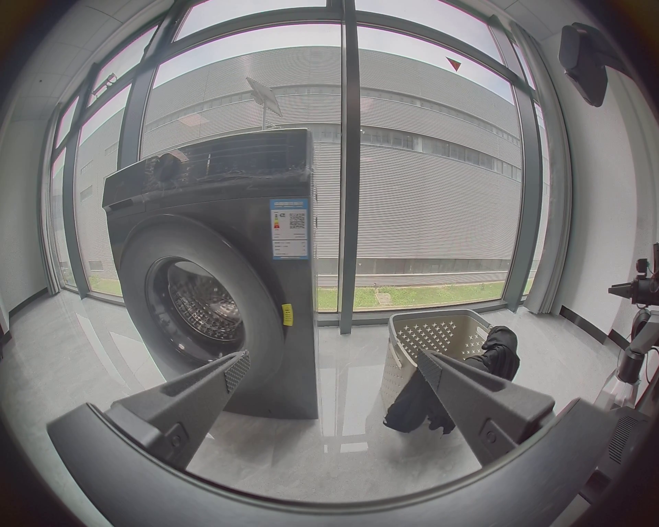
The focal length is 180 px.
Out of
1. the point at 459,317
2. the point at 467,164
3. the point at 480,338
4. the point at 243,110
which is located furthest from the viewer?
the point at 467,164

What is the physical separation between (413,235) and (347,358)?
0.78 metres

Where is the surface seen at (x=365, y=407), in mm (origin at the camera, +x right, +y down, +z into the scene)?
(139, 554, 559)

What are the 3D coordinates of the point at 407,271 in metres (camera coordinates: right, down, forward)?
(0.500, 0.051, 1.070)

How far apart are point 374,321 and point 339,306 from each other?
0.28 metres

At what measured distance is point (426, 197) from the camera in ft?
3.06

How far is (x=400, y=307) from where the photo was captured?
1148 mm

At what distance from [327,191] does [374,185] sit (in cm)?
26.2

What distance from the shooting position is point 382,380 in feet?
2.05

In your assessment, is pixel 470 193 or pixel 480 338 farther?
pixel 470 193

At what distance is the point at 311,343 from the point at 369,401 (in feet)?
1.49

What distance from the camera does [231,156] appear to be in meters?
0.26

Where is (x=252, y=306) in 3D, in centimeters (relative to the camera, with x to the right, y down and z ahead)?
(-14.6, 8.3, 31.7)

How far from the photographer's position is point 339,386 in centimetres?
66.0

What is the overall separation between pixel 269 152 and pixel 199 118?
1.06 meters

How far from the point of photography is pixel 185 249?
28.7 centimetres

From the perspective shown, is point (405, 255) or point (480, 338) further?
point (405, 255)

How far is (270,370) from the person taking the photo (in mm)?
355

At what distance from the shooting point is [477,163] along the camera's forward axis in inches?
33.95

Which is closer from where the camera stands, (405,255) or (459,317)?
(459,317)

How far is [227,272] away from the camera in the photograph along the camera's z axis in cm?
29.8

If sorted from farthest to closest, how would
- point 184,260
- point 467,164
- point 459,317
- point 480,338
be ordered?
point 467,164 → point 459,317 → point 480,338 → point 184,260

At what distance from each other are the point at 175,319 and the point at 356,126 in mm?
1018
